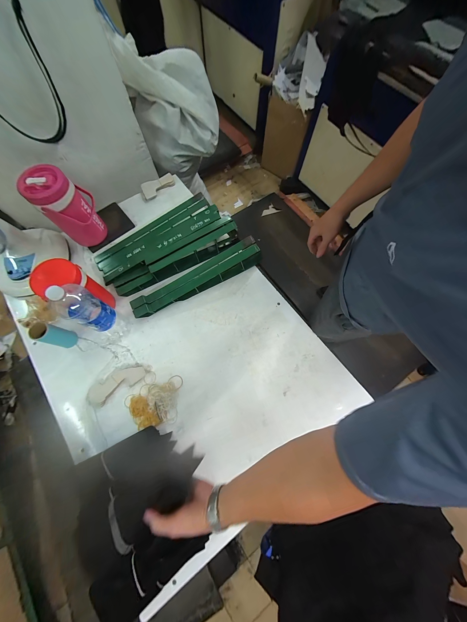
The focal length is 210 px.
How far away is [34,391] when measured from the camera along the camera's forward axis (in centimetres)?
134.5

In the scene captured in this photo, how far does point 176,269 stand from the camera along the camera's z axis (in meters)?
0.814

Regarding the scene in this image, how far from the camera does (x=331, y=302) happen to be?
623 mm

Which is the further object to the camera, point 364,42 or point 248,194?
point 248,194

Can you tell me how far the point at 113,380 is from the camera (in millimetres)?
684

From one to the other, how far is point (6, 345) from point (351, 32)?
2625 millimetres

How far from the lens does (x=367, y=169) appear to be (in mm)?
468

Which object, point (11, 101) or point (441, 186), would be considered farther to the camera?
point (11, 101)

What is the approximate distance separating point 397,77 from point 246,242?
822 millimetres

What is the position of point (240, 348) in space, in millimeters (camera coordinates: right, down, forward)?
(25, 132, 740)

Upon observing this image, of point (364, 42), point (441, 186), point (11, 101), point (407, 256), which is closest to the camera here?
point (441, 186)

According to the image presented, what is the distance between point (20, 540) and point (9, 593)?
0.202 metres

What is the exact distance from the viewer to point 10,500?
116.6 centimetres

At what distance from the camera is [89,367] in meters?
0.715

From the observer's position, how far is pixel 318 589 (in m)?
0.647

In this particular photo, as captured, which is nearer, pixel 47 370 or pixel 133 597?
pixel 133 597

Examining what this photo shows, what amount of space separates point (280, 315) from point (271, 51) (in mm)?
2129

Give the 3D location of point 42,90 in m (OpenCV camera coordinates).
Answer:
(-0.568, -0.658, 0.629)

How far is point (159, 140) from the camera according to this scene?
99.2cm

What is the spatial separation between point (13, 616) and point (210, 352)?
5.160 ft

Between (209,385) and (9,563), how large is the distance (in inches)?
58.33

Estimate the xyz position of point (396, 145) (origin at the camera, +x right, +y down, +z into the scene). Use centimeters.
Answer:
(32.6, -33.3, 42.4)

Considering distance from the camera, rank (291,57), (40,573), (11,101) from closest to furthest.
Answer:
(11,101), (40,573), (291,57)
